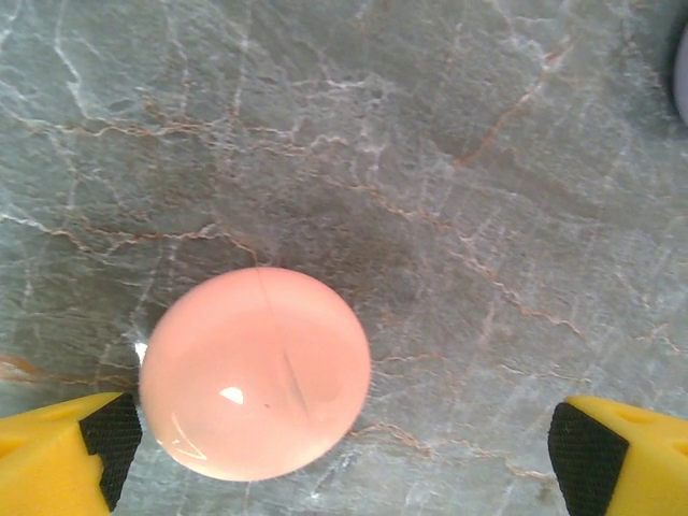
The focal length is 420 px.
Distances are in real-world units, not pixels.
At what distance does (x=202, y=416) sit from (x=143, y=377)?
14 mm

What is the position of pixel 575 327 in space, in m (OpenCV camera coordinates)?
(0.078, 0.023, 0.138)

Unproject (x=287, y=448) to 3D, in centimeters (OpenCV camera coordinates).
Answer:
(-1.1, 4.1, 9.2)

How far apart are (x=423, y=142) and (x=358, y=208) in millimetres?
22

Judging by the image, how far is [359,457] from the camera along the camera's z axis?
0.416 ft

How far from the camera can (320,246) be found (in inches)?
3.98

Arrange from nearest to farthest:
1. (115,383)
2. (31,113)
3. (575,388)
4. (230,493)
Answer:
(31,113) → (115,383) → (230,493) → (575,388)

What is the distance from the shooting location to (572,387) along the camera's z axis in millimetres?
148

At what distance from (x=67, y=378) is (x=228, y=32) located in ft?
0.27

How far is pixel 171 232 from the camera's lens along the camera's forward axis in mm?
89

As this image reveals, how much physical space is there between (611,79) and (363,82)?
7.1 cm

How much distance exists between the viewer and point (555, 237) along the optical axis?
0.404 feet

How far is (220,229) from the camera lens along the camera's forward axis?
0.09 meters

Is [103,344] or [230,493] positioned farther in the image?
[230,493]

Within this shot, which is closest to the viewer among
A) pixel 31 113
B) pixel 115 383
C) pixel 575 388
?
pixel 31 113

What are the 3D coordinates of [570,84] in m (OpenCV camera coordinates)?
(0.060, -0.045, 0.108)

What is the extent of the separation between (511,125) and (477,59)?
0.02m

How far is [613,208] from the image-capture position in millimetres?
127

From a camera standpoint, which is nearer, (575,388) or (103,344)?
(103,344)

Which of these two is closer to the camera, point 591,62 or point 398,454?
point 591,62

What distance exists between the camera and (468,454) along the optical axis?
142mm

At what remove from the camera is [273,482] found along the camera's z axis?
11.9cm

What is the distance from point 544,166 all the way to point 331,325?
0.07 meters
